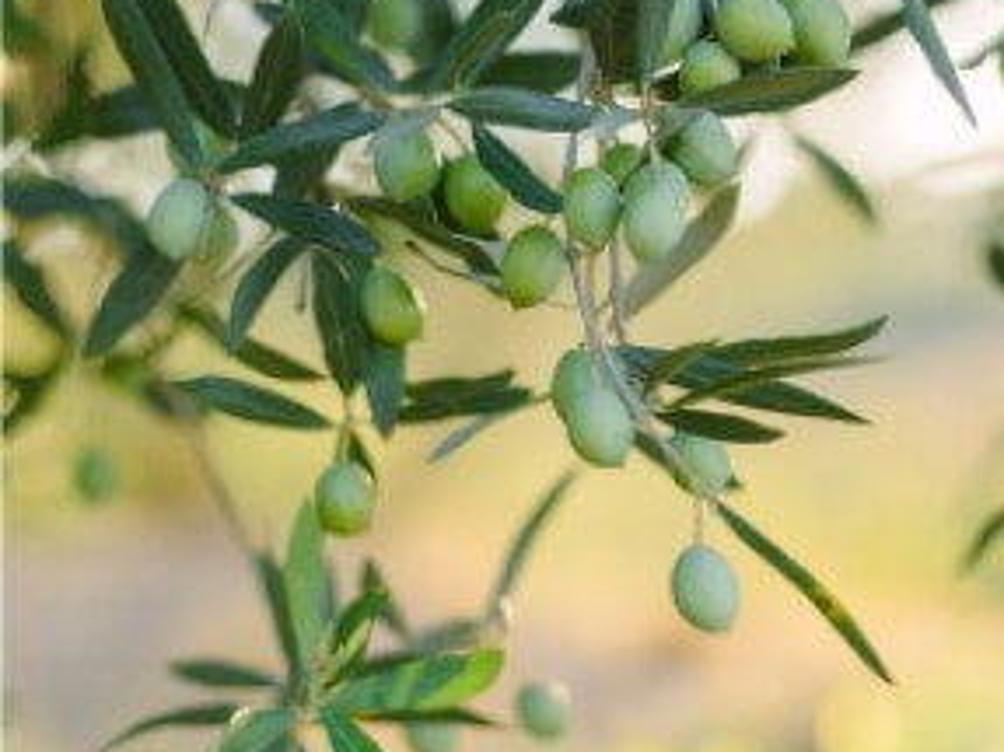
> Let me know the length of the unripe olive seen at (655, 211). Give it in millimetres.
Estimated 21 millimetres.
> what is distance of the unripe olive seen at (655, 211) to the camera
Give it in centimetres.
73.1 centimetres.
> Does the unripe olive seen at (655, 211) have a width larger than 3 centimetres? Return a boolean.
False
